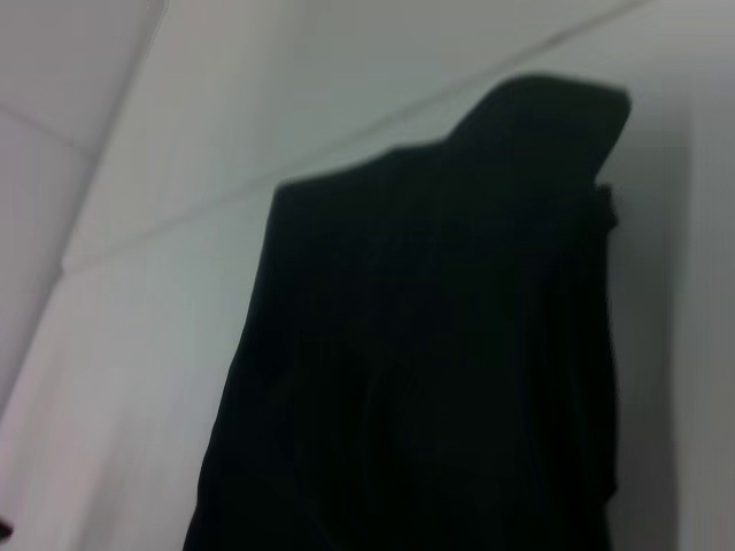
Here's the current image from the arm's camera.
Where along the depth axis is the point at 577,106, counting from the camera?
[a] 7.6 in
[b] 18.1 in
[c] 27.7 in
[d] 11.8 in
d
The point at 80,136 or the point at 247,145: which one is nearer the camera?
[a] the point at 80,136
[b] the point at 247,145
b
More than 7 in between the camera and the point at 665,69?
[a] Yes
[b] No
a
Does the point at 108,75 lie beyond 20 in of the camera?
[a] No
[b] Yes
b
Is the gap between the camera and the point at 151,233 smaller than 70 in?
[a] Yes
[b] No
a
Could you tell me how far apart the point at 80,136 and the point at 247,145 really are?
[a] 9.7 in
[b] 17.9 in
b
